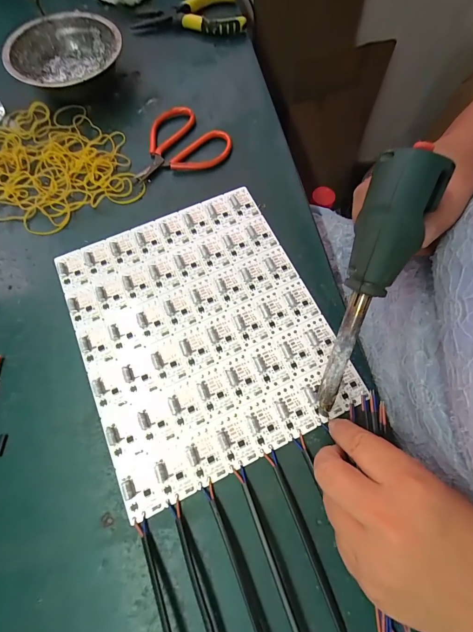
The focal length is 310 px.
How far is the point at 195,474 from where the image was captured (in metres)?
0.236

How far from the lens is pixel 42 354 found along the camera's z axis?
0.890 feet

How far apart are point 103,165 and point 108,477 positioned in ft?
0.981

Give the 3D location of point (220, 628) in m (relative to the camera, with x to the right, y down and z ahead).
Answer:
(-0.010, 0.204, 0.208)

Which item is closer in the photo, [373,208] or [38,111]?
[373,208]

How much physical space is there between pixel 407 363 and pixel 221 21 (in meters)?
0.452

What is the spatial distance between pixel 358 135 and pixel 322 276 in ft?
2.716

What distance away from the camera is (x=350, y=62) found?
64.7 centimetres

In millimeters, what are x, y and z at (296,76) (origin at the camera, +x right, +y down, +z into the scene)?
(135, -534, 663)

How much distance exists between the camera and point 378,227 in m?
0.178

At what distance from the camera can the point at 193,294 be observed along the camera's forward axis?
0.916 feet

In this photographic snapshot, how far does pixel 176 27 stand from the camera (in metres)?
0.391

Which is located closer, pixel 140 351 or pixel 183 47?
pixel 140 351

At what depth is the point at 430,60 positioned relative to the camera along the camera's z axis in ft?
2.385

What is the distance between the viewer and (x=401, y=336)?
0.832 ft

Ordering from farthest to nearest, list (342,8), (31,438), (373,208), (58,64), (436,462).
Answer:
(342,8)
(58,64)
(31,438)
(436,462)
(373,208)

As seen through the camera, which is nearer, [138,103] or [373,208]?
[373,208]

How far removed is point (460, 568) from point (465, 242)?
0.577 feet

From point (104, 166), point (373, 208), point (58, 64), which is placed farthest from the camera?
point (58, 64)

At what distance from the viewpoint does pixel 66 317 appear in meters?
0.280

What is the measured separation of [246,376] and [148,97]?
350 mm

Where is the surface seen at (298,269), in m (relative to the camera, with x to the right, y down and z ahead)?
(0.060, -0.045, 0.291)

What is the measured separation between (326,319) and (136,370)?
0.170 m
